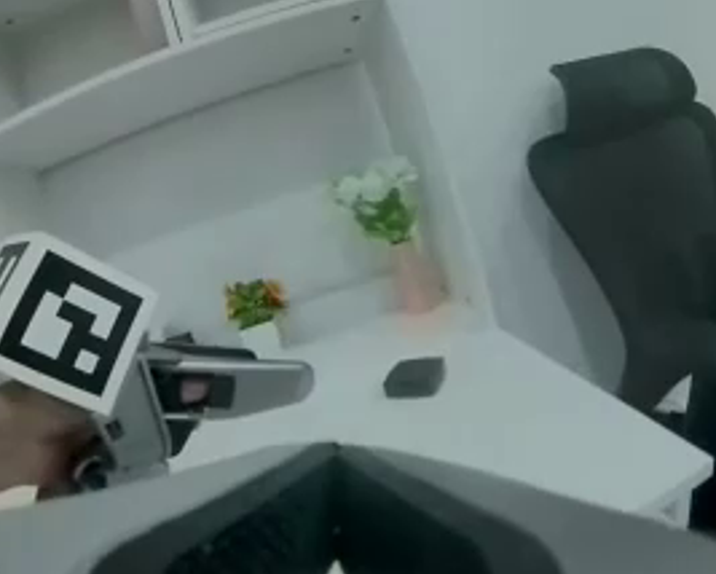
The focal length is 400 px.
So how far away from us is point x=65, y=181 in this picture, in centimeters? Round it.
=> roughly 68 centimeters
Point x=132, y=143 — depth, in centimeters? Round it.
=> roughly 68 centimeters
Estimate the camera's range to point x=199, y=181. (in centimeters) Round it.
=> roughly 72 centimeters
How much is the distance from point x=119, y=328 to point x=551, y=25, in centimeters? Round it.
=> roughly 98 centimeters
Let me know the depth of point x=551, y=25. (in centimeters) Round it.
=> roughly 74 centimeters
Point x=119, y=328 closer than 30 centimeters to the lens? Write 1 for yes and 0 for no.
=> 1
